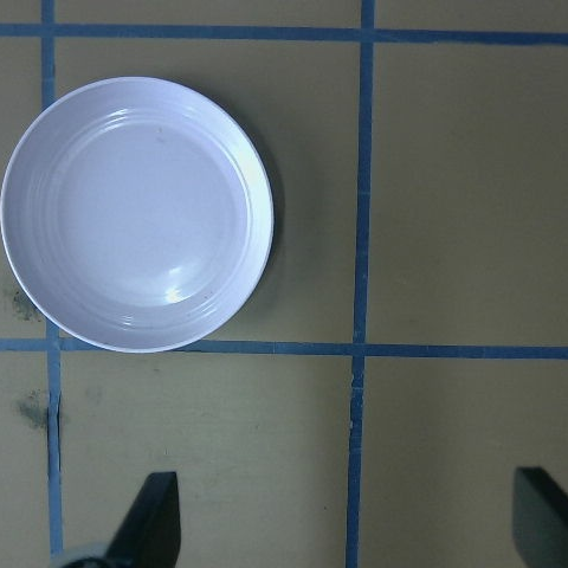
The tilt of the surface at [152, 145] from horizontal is 4 deg.
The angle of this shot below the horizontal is 85 deg.
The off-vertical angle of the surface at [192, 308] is 62 deg.
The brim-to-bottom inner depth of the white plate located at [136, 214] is 24 mm.
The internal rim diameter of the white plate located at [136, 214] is 189 mm.
